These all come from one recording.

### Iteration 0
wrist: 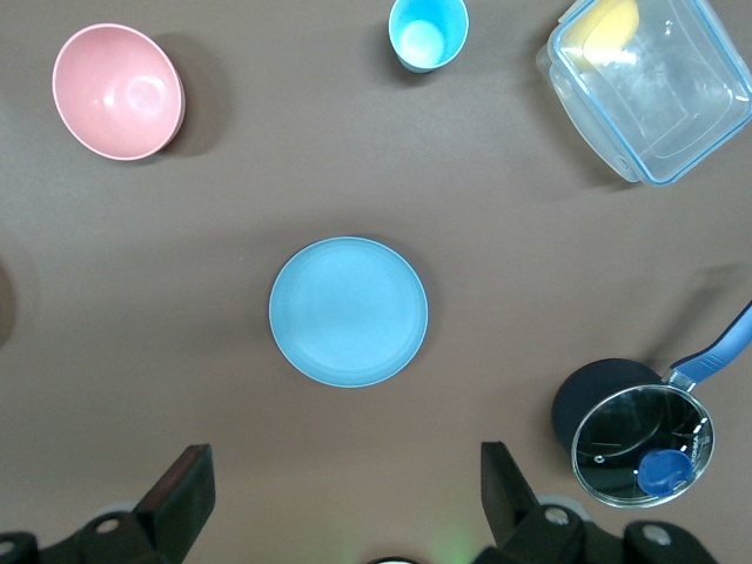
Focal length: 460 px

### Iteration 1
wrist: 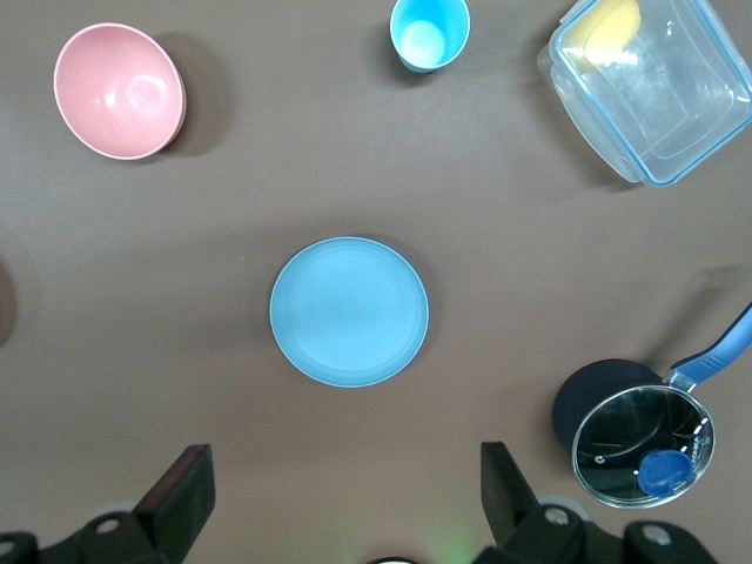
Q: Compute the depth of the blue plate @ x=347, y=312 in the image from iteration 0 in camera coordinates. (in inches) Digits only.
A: 23.3
